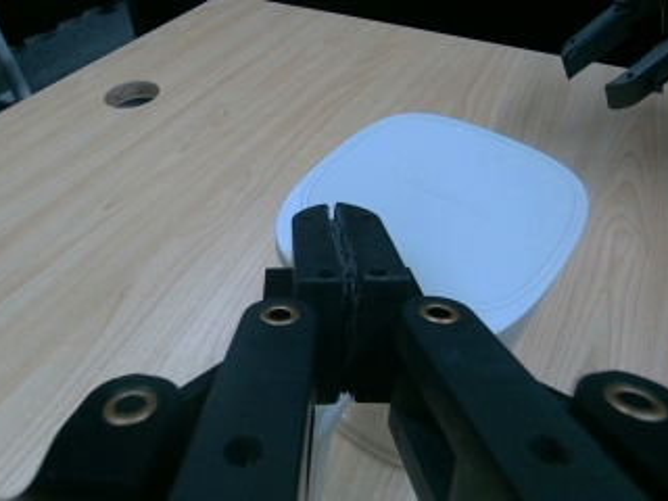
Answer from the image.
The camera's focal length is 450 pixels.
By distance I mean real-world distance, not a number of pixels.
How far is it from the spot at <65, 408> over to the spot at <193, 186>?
About 16.6 centimeters

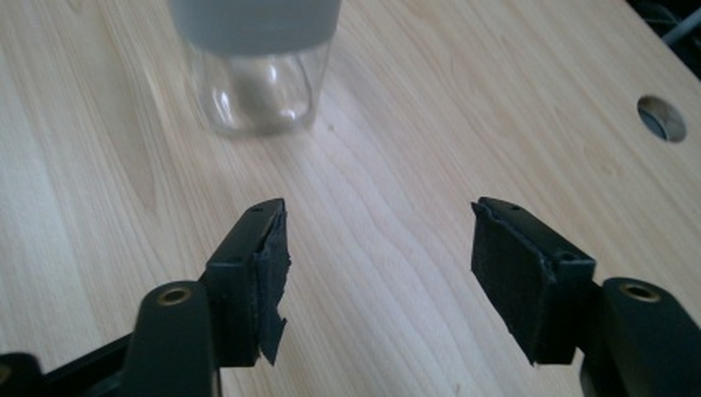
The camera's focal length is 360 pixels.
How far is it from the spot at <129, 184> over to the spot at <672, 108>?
About 43.6 centimeters

